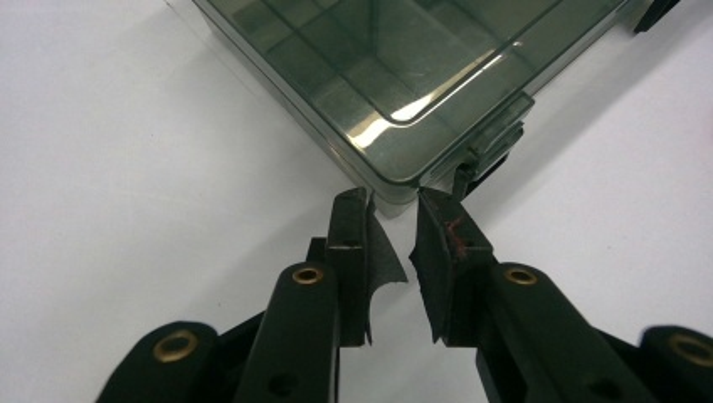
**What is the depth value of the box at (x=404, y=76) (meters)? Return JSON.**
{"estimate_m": 0.111}

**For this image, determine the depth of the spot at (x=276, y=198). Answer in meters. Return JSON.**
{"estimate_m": 0.147}

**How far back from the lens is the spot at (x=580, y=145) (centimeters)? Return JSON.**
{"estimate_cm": 15.1}

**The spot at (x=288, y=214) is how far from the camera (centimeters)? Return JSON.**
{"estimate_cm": 14.6}

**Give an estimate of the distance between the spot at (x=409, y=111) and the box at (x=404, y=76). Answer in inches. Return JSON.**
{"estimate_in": 0.5}

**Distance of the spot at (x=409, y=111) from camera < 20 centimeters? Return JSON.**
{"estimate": true}

